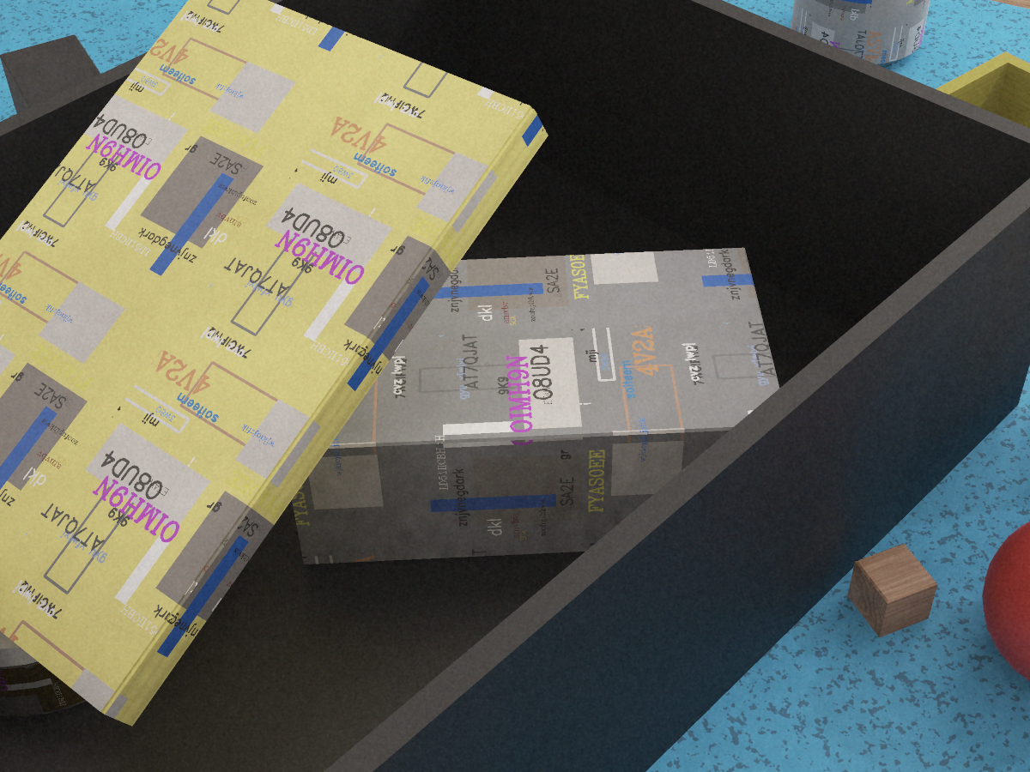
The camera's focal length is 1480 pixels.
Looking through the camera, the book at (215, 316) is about 463 mm away.
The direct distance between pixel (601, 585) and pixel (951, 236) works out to 252 mm.
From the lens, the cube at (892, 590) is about 499 mm away.
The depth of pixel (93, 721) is 488 mm.
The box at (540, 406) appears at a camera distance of 505 mm.
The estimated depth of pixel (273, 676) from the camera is 500 mm.
